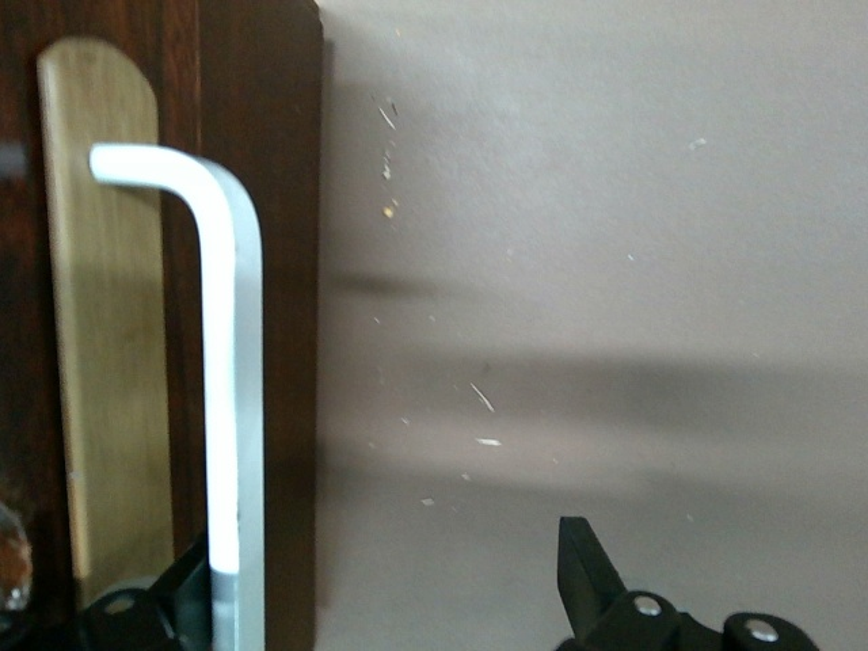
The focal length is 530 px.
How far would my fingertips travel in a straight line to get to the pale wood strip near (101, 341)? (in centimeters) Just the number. 10.0
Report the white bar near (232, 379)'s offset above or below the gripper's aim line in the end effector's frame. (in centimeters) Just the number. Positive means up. +5.6
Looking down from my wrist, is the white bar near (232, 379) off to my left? Yes
